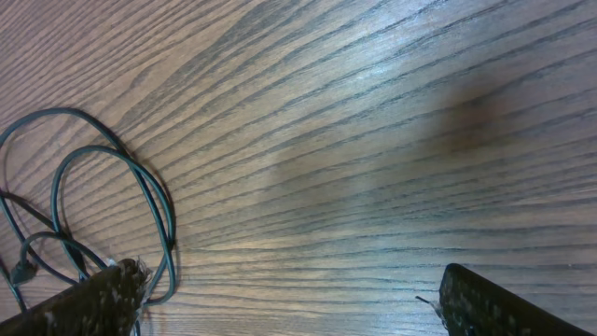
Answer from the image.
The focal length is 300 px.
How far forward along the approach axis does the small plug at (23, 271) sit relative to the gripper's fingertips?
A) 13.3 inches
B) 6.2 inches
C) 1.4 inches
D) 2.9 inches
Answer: B
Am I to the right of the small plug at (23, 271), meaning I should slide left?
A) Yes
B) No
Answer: A
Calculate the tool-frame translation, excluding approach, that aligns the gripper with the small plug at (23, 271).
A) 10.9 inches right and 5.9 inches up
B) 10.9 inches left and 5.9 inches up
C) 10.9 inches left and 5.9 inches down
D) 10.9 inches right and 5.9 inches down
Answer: C
